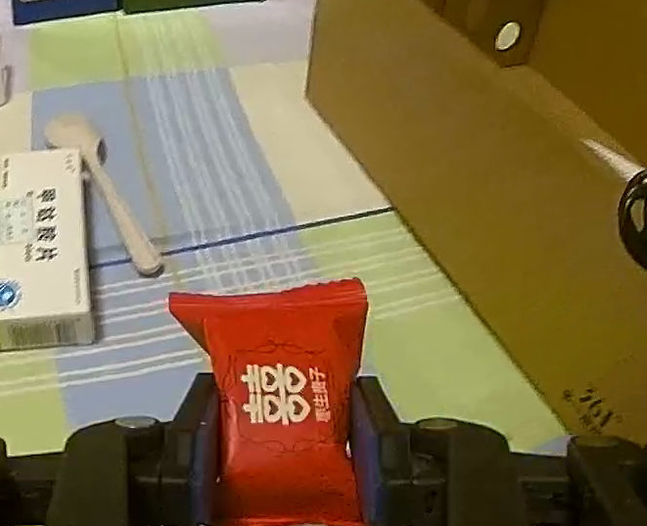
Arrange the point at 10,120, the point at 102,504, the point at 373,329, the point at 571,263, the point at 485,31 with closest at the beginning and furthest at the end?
the point at 102,504 < the point at 571,263 < the point at 373,329 < the point at 10,120 < the point at 485,31

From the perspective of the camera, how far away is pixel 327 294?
6.57 inches

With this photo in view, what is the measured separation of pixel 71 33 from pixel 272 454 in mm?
493

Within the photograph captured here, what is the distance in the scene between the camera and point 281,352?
15.2 centimetres

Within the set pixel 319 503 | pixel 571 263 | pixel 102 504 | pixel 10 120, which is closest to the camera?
pixel 102 504

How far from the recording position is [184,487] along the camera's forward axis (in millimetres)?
103

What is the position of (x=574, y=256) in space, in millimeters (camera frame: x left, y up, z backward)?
(-107, 2, -301)

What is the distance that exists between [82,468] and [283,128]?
40.9 centimetres

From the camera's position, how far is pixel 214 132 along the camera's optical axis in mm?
470

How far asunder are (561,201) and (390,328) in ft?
0.383

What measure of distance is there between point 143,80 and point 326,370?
15.96 inches

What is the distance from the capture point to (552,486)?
0.316ft

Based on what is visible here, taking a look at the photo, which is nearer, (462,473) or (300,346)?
(462,473)

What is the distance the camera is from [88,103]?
476 millimetres

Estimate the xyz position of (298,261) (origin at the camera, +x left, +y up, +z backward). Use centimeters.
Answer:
(1.4, 0.1, -40.1)

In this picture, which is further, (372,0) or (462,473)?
(372,0)

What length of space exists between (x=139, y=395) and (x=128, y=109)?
8.97 inches

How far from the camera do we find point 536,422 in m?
0.340

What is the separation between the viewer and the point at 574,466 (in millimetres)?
95

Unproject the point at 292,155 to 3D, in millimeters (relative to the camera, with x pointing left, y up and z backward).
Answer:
(20, 69, -464)

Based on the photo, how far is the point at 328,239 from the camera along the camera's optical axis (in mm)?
416

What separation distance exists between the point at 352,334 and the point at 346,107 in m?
0.318
